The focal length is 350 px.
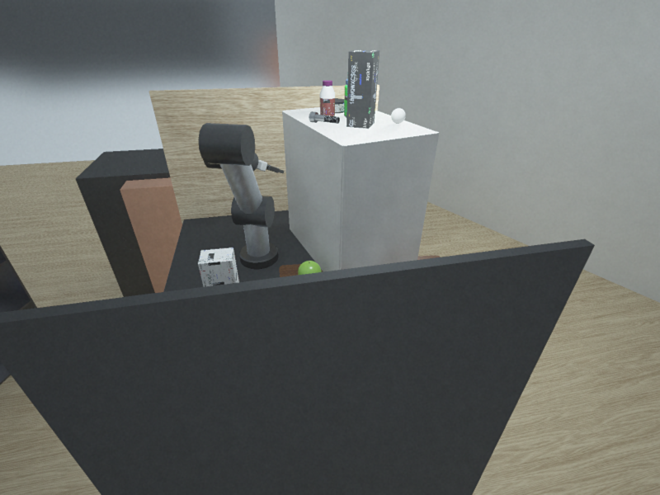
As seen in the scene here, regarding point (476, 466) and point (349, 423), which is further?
point (476, 466)

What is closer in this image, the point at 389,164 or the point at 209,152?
the point at 209,152

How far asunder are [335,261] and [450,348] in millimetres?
513

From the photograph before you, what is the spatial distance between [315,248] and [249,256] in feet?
0.759

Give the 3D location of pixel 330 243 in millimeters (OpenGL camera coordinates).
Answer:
(1, 12, -1082)

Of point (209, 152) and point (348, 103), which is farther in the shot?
point (348, 103)

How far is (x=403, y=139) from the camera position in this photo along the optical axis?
92.8cm

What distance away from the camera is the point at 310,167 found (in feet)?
3.557

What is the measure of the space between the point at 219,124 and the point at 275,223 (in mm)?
633

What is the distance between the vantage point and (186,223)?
4.861 feet

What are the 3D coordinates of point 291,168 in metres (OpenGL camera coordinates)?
(-0.138, 0.282, -1.249)

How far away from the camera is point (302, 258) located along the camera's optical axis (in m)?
1.268

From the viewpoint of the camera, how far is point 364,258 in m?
1.084

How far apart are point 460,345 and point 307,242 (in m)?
0.753

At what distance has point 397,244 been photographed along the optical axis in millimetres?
1119

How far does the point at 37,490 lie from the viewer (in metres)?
1.440

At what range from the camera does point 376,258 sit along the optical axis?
3.638 feet
